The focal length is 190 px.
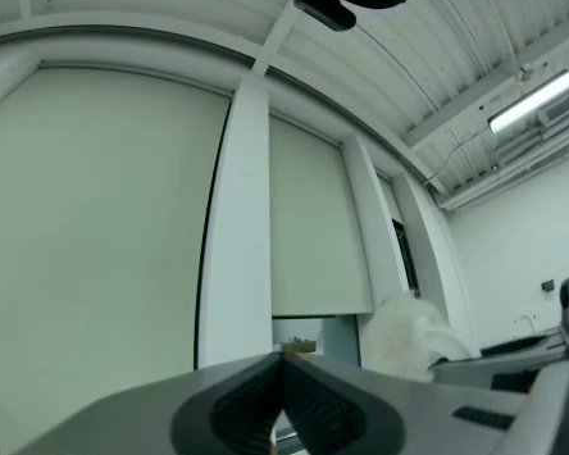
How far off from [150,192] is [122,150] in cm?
27.5

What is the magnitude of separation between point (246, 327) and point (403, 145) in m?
2.227

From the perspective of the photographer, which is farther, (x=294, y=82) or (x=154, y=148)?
(x=294, y=82)

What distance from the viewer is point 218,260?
580 mm

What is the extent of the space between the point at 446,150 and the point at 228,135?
2561 millimetres

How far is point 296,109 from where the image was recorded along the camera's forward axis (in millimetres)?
1418

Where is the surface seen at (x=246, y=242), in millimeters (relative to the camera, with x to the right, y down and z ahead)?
(-131, 52, 660)

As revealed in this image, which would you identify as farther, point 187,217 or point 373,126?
point 373,126

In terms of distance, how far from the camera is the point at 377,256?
114.3 cm

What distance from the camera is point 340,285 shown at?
0.964m

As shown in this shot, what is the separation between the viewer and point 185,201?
0.763m

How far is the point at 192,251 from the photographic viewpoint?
686 mm

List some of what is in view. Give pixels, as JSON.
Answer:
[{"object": "duster", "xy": [408, 330]}]

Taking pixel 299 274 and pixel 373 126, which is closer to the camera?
pixel 299 274

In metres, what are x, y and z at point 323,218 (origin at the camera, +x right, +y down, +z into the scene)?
(0.231, -0.056, 1.137)

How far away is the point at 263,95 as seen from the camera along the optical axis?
119.4 cm

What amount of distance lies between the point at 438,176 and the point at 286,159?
2.403 metres

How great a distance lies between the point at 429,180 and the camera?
223.0cm
